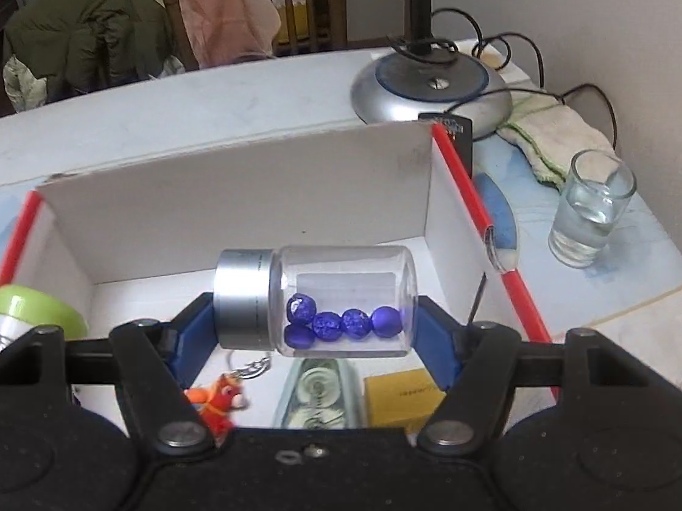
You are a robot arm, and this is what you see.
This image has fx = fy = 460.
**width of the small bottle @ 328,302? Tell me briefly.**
1.4 in or so.

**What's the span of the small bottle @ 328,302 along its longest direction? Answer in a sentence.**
My estimate is 2.3 in.

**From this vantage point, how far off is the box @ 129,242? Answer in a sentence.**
The box @ 129,242 sits about 12.5 in away.

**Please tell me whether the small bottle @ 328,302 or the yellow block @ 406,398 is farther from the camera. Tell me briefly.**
The yellow block.

